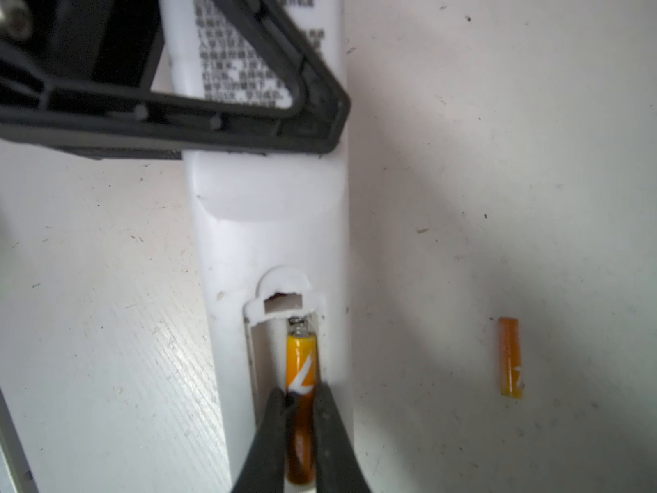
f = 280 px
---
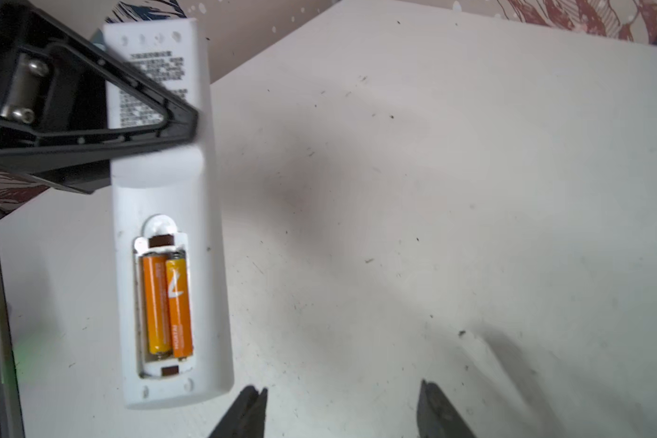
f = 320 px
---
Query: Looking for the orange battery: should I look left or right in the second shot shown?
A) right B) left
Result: B
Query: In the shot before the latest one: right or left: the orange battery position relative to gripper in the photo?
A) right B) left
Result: A
